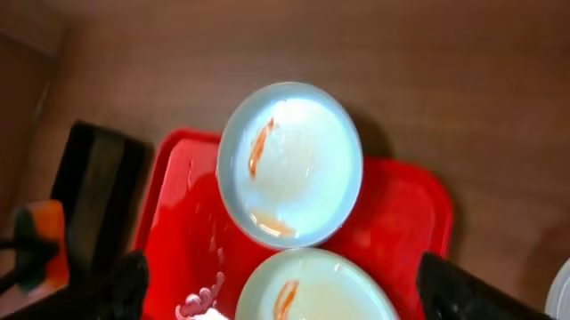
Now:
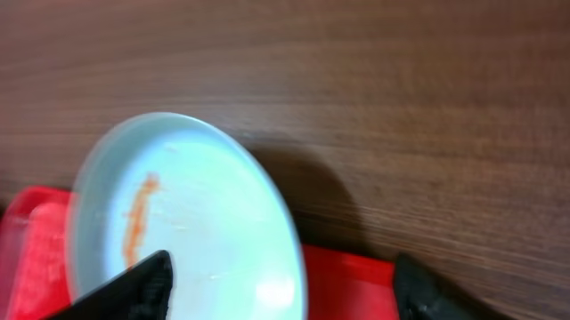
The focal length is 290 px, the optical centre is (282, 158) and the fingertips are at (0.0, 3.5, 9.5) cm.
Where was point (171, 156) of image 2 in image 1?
[283, 110]
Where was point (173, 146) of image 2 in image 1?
[286, 104]
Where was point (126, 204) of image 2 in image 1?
[254, 136]
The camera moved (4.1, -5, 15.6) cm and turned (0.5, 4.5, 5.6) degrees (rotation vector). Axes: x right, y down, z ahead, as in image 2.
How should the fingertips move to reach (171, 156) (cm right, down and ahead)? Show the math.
Same point in image 1: (283, 110)
Lens distortion: small
With the camera's turn undone = (283, 110) rotated by (-0.5, -4.5, -5.6) degrees = (256, 114)
Disparity in x = 256 - 171 = 85 px
Pixels from centre = 256 - 282 = -26 px
Depth = (focal length · move right - pixels from centre · move ahead) / disparity = (290 · 4.1 - (-26) · 15.6) / 85 = (1189 - (-405.6)) / 85 = 1594.6 / 85 = 18.8 cm
Right of the camera = (x - centre x) · depth / focal length = (171 - 282) · 18.8 / 290 = -7.2 cm
Down from the camera = (y - centre y) · depth / focal length = (156 - 158) · 18.8 / 290 = -0.1 cm
From the fingertips = (right, down, depth) - fingertips = (-7.2, -0.1, 18.8) - (0.0, 3.5, 9.5) = (-7.2, -3.6, 9.3) cm
Between the fingers? no
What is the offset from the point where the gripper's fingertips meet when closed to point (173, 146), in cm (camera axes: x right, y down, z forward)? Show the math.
Same point in image 1: (286, 104)
Lens distortion: small
With the camera's turn undone = (286, 104) rotated by (-0.5, -4.5, -5.6) degrees = (258, 107)
Disparity in x = 258 - 173 = 85 px
Pixels from centre = 258 - 282 = -24 px
Depth = (focal length · move right - pixels from centre · move ahead) / disparity = (290 · 4.1 - (-24) · 15.6) / 85 = (1189 - (-374.4)) / 85 = 1563.4 / 85 = 18.4 cm
Right of the camera = (x - centre x) · depth / focal length = (173 - 282) · 18.4 / 290 = -6.9 cm
Down from the camera = (y - centre y) · depth / focal length = (146 - 158) · 18.4 / 290 = -0.8 cm
From the fingertips = (right, down, depth) - fingertips = (-6.9, -0.8, 18.4) - (0.0, 3.5, 9.5) = (-6.9, -4.3, 8.9) cm
Between the fingers? no
